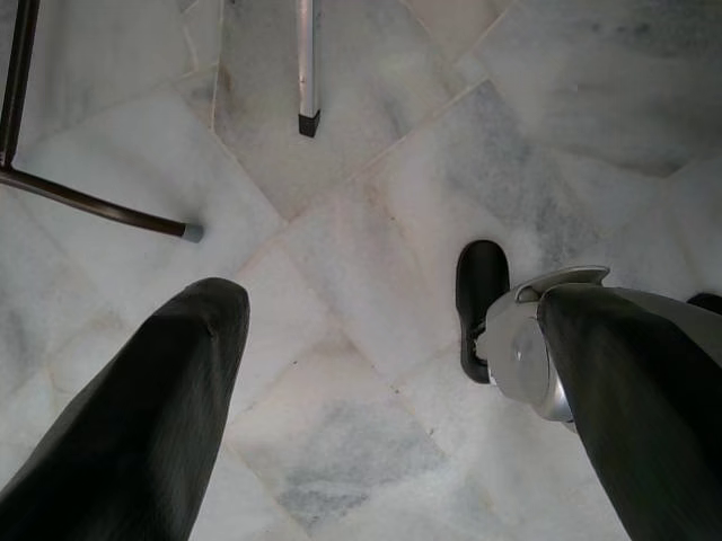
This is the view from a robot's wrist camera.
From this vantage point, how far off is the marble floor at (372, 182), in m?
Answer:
0.614 m.
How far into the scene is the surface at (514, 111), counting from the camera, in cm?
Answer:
58.9 cm.
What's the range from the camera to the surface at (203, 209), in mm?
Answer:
632 mm.
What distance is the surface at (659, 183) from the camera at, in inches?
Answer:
22.9 in.
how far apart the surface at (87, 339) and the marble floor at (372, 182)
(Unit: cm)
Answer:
47.6 cm.
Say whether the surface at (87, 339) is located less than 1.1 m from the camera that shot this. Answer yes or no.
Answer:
Yes.
